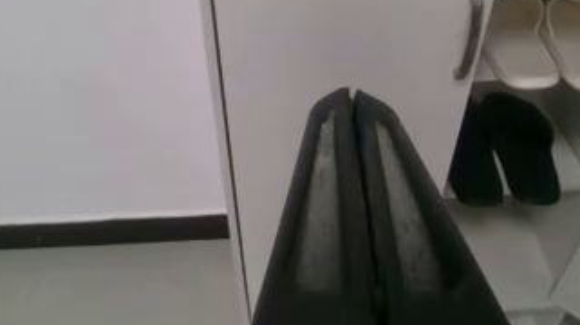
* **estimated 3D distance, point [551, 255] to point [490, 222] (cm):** 10.8
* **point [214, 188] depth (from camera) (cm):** 97.0
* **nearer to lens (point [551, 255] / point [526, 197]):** point [526, 197]
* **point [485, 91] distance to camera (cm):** 83.7
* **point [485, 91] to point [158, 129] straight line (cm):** 47.7
